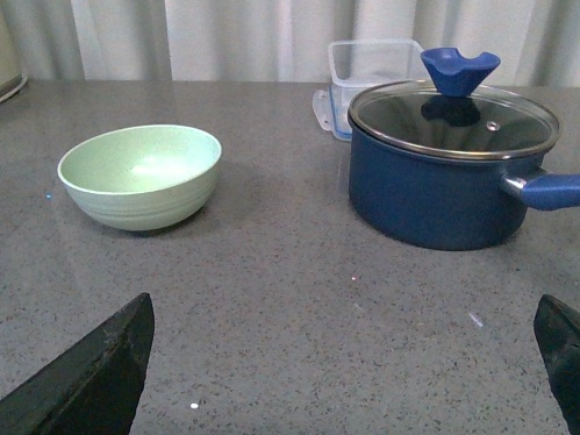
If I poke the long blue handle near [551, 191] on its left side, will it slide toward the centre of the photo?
no
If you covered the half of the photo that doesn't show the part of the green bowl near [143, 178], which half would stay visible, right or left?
left
